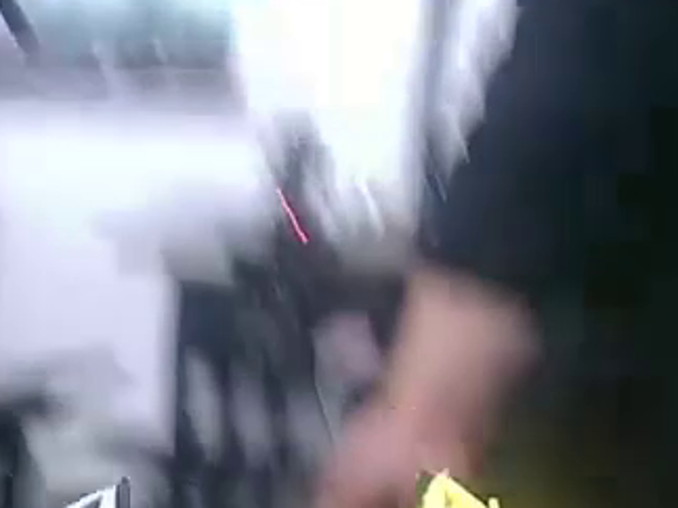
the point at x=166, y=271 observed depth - 2.17 metres
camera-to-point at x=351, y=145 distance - 1.84 metres
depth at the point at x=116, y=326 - 2.18 metres
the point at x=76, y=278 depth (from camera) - 2.13 metres
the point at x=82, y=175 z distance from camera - 2.08 metres
